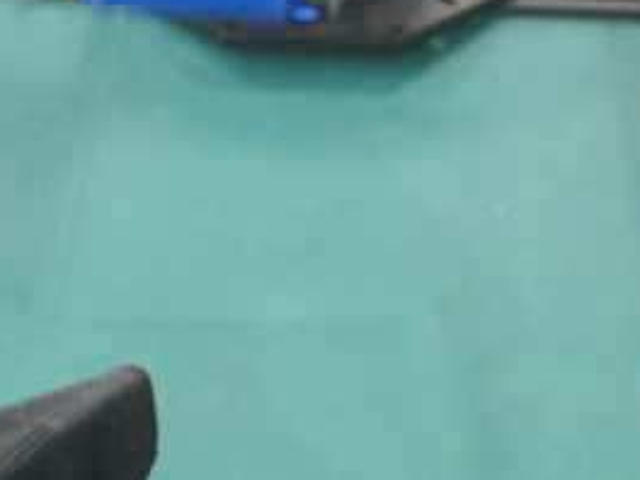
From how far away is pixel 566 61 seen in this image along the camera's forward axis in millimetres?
726

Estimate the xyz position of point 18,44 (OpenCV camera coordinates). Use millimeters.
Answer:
(-133, -86, 715)

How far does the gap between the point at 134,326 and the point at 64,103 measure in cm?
15.1

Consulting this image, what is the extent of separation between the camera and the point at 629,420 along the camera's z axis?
0.537 m

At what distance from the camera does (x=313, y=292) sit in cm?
58.5

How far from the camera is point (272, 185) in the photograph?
63.9 cm

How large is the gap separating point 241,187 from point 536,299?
130 mm

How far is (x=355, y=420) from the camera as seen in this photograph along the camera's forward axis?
531 mm

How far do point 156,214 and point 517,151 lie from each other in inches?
6.15

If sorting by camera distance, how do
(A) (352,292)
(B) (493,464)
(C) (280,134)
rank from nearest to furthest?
(B) (493,464) → (A) (352,292) → (C) (280,134)

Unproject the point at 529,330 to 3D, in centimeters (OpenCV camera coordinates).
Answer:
(7.7, 3.3, 57.4)

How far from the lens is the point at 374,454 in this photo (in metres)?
0.519

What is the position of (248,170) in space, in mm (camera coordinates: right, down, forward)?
(-29, -28, 648)

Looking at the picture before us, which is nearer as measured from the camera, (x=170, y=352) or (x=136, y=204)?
(x=170, y=352)

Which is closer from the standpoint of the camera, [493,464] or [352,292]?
[493,464]

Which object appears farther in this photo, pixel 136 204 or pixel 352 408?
pixel 136 204

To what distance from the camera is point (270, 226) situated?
61.8cm

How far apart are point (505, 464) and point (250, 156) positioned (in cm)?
19.7

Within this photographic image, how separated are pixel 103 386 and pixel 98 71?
1.868 ft

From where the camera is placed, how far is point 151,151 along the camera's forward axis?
65.4cm

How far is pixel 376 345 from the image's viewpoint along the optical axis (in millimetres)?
563

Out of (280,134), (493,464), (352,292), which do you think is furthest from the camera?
(280,134)

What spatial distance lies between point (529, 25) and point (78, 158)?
232mm
